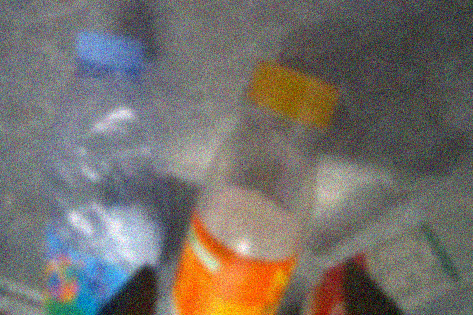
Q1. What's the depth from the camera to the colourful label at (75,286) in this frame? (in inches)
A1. 5.3 inches.

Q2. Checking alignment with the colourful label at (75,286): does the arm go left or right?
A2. Left.

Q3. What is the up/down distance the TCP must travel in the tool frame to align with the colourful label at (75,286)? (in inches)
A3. 1.6 inches down.

